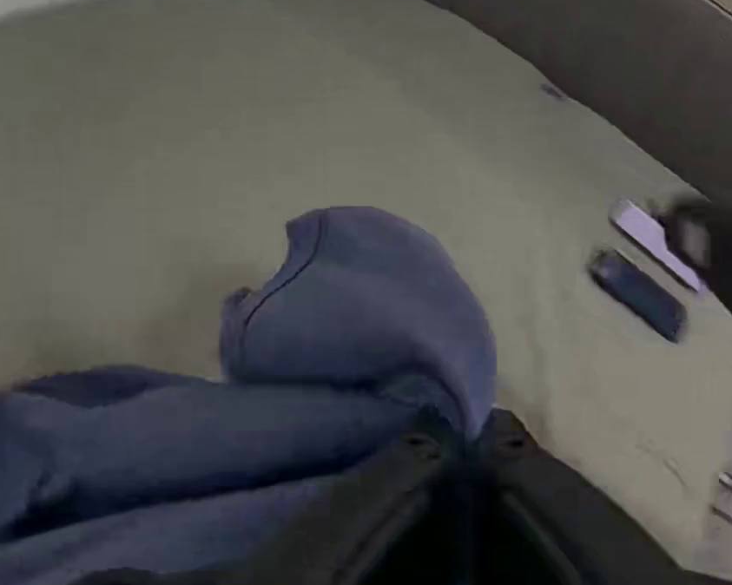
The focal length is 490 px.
Of pixel (493, 95) and pixel (675, 266), the more distant from the viewpoint is pixel (493, 95).
The extra depth of pixel (656, 252) over pixel (605, 531) is 54.7 cm.
The segment joining pixel (689, 52) and pixel (493, 95) has a length of 34.3 cm.
In this image, the depth of pixel (689, 52) is roughly 60.7 cm.
From where the picture was taken, pixel (597, 11) is about 67.7 cm away.
The picture puts pixel (344, 95) at a depth of 63.9 cm.
